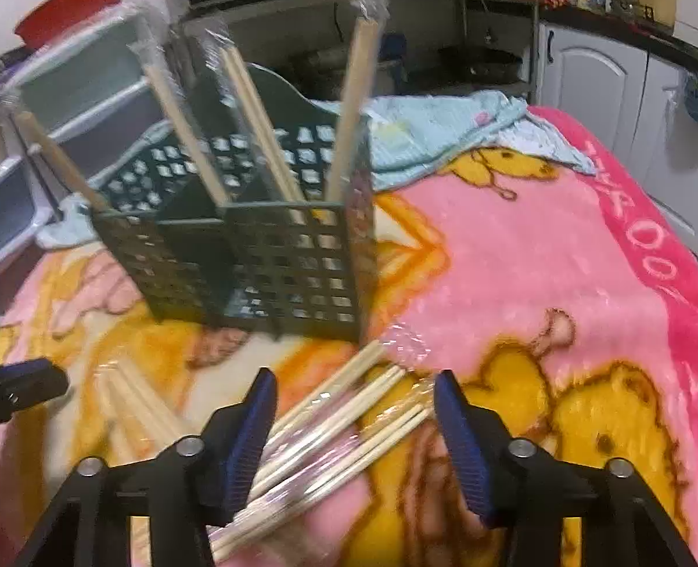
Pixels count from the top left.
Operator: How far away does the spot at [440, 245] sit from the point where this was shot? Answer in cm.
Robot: 27.5 cm
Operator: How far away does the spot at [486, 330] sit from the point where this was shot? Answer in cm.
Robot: 21.0 cm
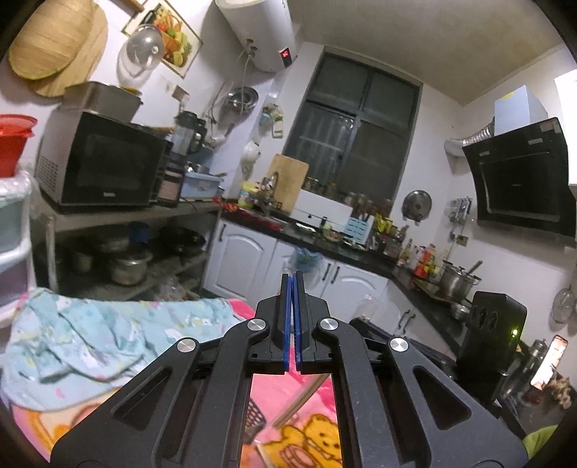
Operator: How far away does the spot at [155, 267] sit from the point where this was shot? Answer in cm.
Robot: 100.3 cm
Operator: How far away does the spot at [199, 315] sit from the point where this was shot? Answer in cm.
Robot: 60.7 cm
